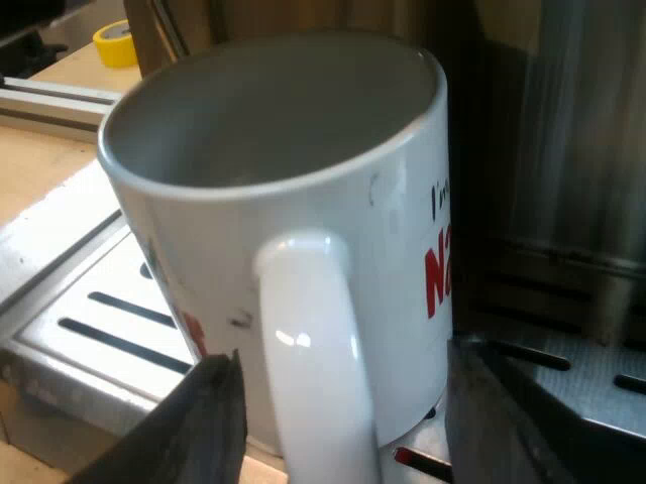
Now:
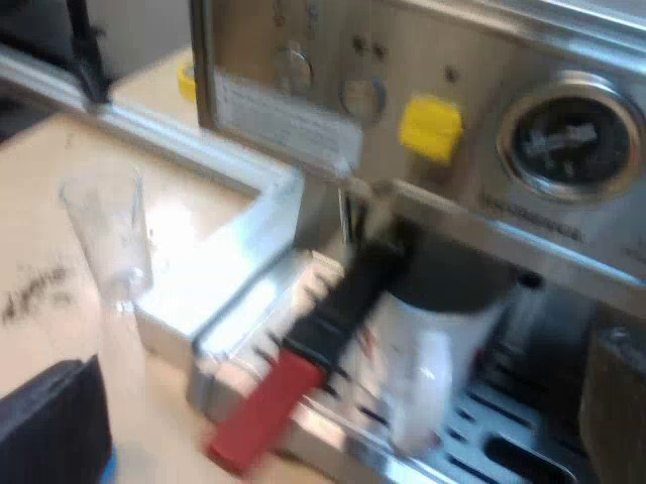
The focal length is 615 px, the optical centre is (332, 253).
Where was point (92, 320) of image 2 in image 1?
out of view
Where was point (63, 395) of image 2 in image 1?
on the gripper
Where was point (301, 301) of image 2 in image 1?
hidden
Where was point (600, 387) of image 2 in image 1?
on the gripper
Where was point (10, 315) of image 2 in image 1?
out of view
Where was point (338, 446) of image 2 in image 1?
hidden
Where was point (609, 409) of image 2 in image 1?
on the gripper
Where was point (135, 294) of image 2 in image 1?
out of view
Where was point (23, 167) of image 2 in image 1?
out of view
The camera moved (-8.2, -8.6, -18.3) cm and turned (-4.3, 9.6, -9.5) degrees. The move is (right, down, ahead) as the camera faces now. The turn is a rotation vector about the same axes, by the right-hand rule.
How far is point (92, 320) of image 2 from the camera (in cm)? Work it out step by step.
Same point in image 1: out of view, so can't triangulate
Depth ≈ 48.6 cm
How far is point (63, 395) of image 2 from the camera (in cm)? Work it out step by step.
Same point in image 1: it moves with the camera, so can't triangulate
Depth ≈ 9.6 cm
